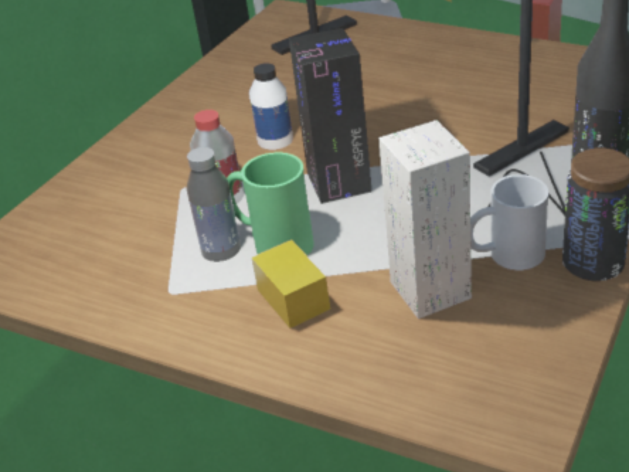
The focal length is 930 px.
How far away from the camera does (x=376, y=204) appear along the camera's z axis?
1.211 meters

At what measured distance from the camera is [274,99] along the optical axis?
1.292m

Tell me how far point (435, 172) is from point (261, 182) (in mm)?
280

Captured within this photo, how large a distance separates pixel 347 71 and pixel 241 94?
389 millimetres

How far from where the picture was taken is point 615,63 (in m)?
1.026

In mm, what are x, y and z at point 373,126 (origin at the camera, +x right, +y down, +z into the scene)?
(85, -160, 1361)

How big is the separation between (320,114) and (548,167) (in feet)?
1.071

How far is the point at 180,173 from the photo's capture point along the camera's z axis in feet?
4.317

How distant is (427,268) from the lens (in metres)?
0.997

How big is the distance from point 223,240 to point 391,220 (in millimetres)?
228

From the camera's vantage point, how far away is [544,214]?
104.5 centimetres

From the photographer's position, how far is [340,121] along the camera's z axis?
115.6cm

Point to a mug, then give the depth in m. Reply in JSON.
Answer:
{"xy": [516, 226], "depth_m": 1.041}

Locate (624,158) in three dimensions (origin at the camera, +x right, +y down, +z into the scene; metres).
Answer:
(0.338, -0.085, 0.990)

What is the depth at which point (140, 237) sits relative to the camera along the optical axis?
1.211m

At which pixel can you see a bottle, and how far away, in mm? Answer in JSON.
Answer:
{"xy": [609, 77], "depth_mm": 1032}

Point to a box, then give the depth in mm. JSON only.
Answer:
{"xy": [332, 114], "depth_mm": 1147}
